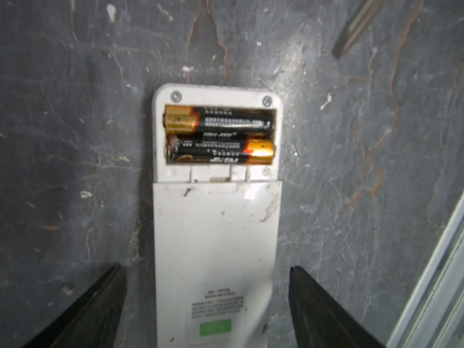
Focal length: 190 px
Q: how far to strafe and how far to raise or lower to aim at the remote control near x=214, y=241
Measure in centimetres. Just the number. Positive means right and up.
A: [0.5, 2.4]
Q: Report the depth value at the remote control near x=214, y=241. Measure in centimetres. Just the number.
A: 8.3
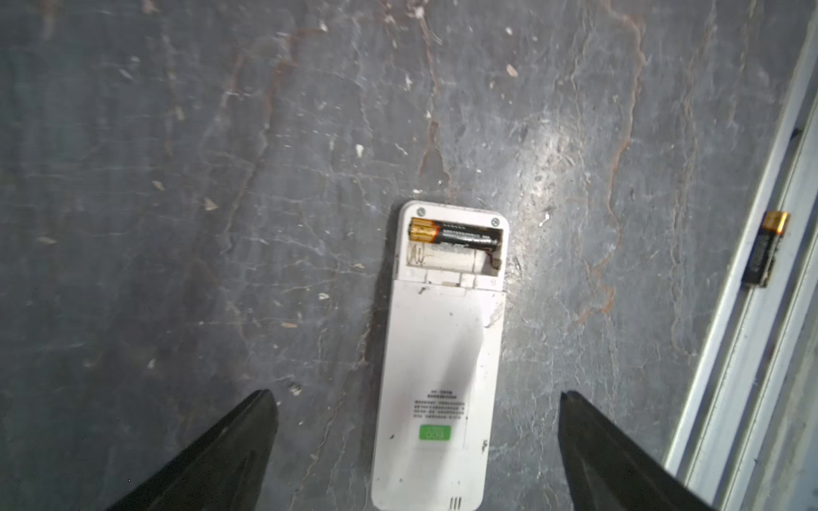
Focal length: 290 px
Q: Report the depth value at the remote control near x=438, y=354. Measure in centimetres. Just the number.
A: 13.4
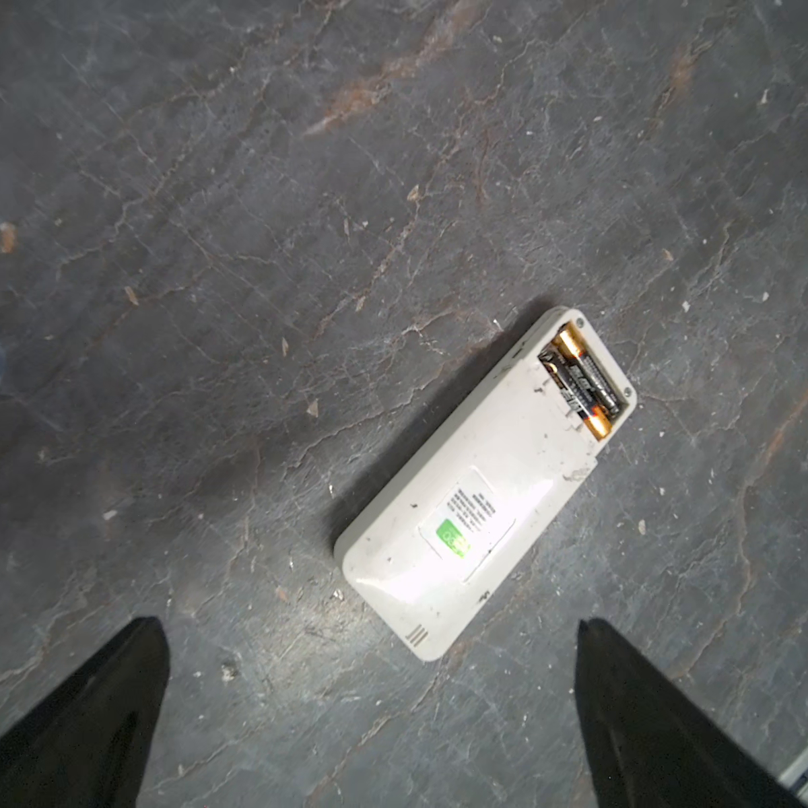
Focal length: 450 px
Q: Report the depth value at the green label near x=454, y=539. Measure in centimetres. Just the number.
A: 16.8
